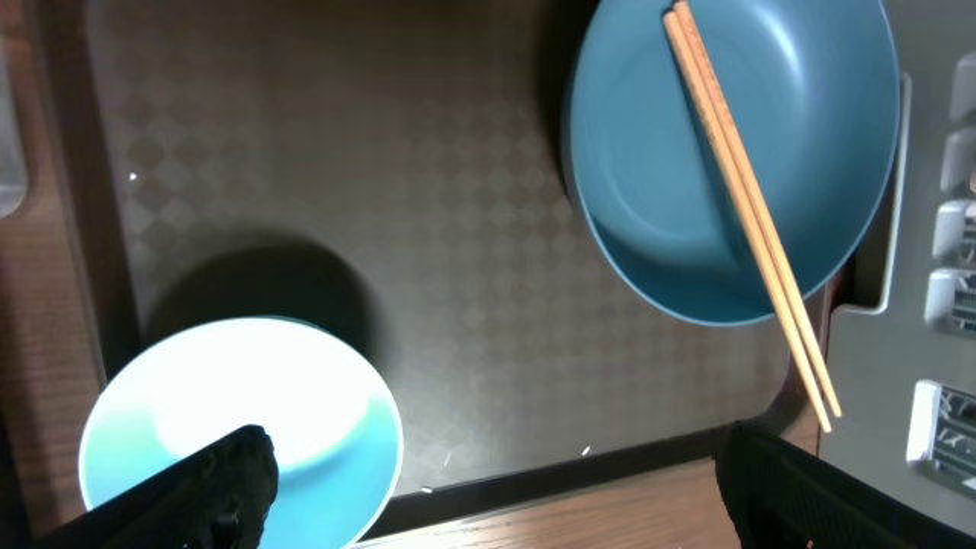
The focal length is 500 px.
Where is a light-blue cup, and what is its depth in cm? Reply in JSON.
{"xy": [191, 389], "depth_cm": 22.7}
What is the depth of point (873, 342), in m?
0.326
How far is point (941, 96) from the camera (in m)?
0.276
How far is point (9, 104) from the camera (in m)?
0.189
